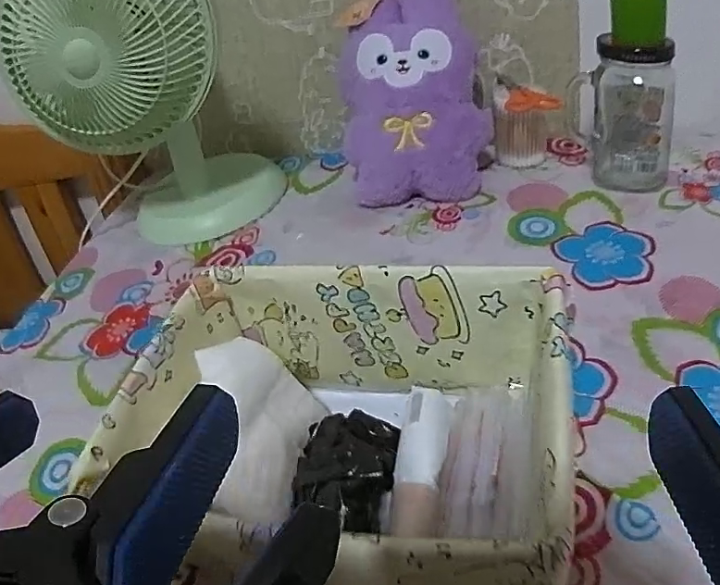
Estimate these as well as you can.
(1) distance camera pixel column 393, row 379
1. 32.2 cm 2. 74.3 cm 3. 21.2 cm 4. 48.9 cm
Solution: 1.
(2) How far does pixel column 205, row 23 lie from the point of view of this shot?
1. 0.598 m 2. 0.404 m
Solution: 2.
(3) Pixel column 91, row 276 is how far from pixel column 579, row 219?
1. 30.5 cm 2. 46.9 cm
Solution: 2.
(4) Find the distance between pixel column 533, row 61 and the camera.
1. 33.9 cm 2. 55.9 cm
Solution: 2.
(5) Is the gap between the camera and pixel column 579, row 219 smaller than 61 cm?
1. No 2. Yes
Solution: 2.
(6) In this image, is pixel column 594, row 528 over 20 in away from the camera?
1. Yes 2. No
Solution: 2.
